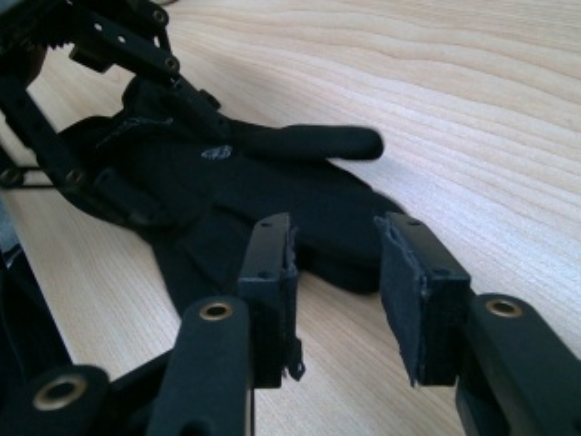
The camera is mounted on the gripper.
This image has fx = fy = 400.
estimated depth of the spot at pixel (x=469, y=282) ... 70 millimetres
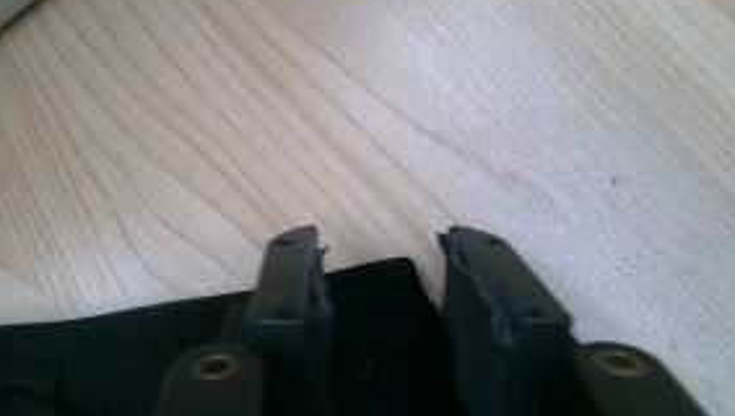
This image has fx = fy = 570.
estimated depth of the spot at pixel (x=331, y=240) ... 114 millimetres
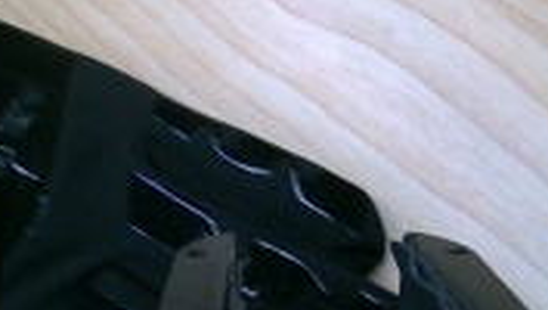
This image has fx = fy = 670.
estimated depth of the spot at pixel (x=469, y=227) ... 141 millimetres
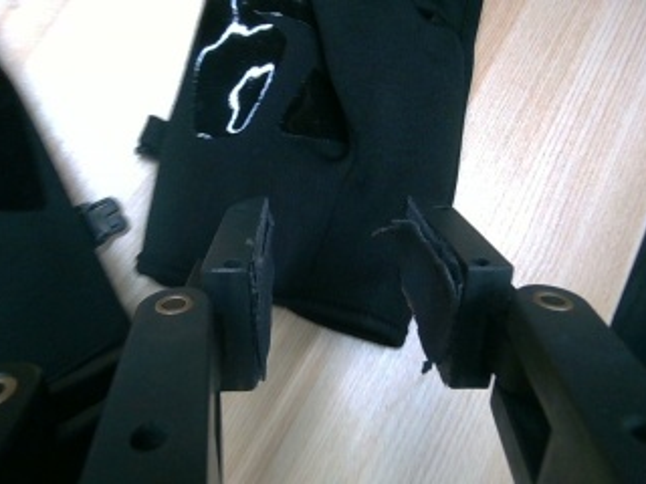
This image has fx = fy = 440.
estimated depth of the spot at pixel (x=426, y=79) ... 149 millimetres
